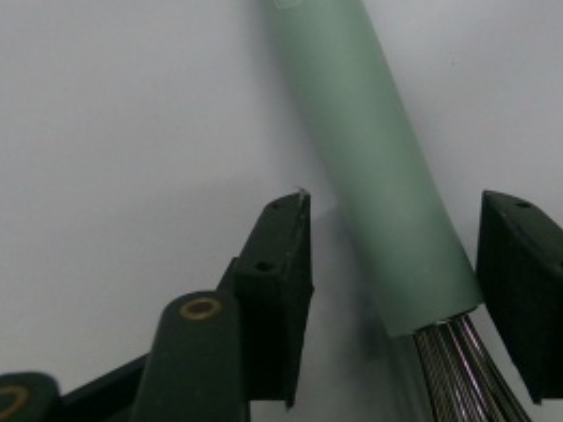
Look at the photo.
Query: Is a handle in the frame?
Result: yes
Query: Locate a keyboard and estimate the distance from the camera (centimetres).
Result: can't see any keyboard
